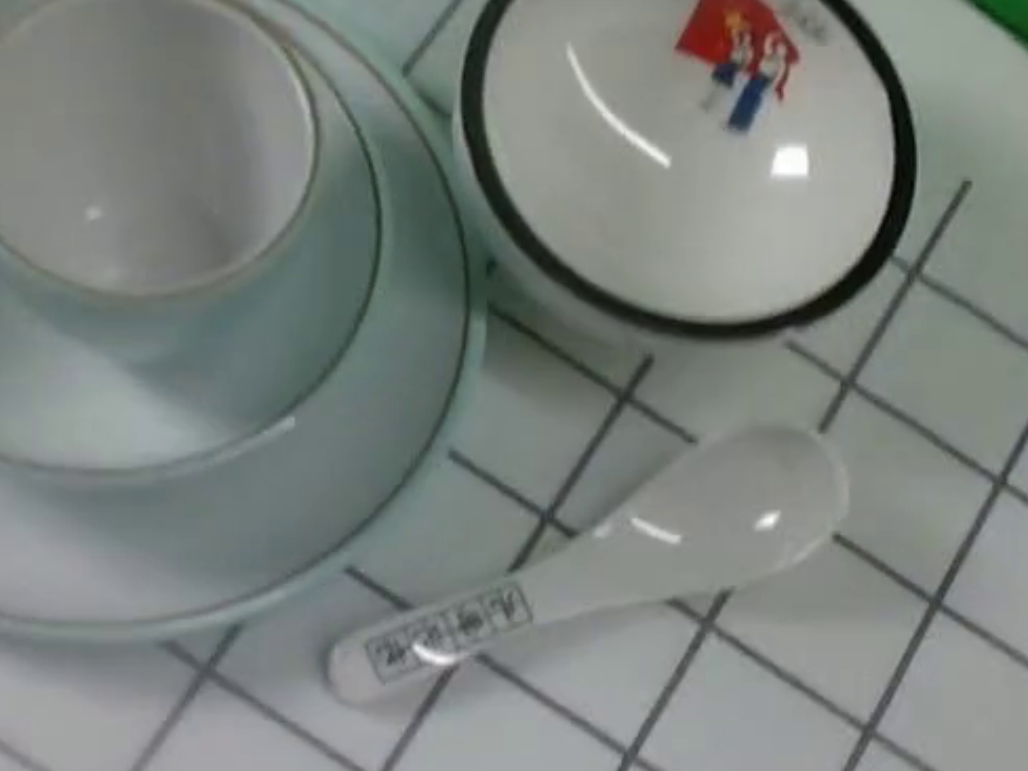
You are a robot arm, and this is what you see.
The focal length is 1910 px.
(1) The cup seen at (x=131, y=129) — how wide is it in reality?
Solution: I'd put it at 7.1 centimetres.
(2) What's the z-distance of the cup seen at (x=131, y=129) from the camera?
Solution: Somewhere near 39.2 centimetres.
(3) If I'm looking through this camera, how far away is the bowl seen at (x=683, y=119)?
Solution: Its depth is about 49.0 centimetres.
